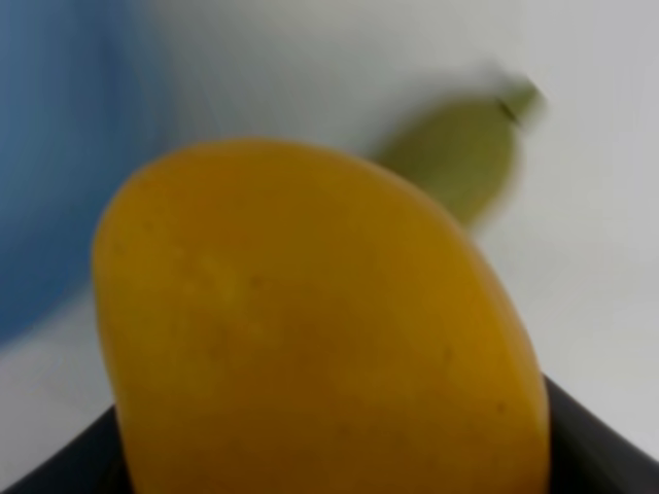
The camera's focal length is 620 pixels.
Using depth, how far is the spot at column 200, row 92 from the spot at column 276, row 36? 4.2 centimeters
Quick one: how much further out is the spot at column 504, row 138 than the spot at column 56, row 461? 14.5 centimeters
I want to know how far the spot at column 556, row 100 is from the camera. 25.6 centimeters
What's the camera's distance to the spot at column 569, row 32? 25.4 centimeters
